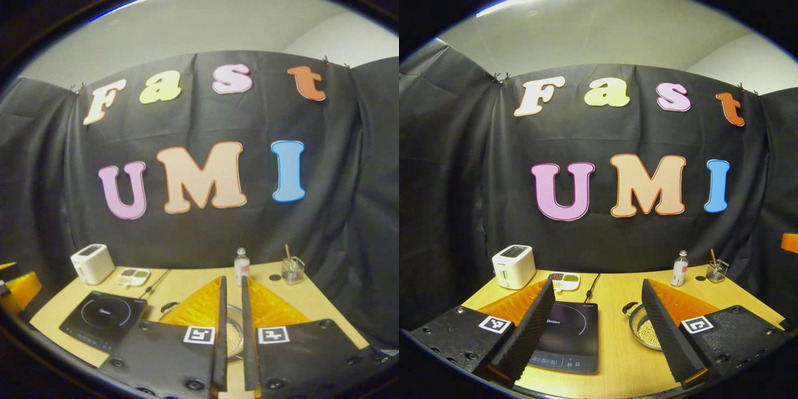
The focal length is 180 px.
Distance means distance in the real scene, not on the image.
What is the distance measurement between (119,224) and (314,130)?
43.58 inches

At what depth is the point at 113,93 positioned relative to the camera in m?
0.770

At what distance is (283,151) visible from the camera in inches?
27.38

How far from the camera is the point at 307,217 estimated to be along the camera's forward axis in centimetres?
73.4

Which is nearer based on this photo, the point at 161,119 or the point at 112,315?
the point at 112,315

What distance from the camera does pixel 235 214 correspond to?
30.72 inches

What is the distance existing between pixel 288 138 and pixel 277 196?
0.306 metres

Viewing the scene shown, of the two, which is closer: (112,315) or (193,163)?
(112,315)

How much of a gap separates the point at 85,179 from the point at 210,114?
0.773m

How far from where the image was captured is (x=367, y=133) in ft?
1.746

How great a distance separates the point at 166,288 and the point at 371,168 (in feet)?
3.836

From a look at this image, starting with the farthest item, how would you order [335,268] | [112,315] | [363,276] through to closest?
[335,268]
[363,276]
[112,315]

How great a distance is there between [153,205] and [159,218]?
79 millimetres

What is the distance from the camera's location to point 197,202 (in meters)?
0.792

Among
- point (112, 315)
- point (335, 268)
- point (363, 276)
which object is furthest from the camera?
point (335, 268)

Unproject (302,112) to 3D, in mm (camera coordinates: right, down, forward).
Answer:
(457, -475, 641)

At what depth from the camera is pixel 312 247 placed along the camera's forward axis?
0.773 m

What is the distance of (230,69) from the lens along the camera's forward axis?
660 millimetres

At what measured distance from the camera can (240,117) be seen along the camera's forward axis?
2.285 ft

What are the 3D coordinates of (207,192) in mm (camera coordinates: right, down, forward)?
(35, -34, 776)

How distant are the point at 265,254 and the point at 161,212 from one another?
562mm

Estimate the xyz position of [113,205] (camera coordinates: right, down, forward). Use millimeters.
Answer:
(-452, 34, 857)
